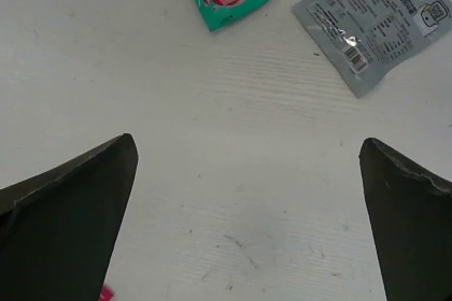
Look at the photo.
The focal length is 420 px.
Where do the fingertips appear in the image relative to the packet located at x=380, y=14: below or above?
In the image, the fingertips are below the packet located at x=380, y=14.
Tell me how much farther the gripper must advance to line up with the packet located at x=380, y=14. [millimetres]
It's 182 millimetres.
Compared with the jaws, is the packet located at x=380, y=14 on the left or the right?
Looks like right.
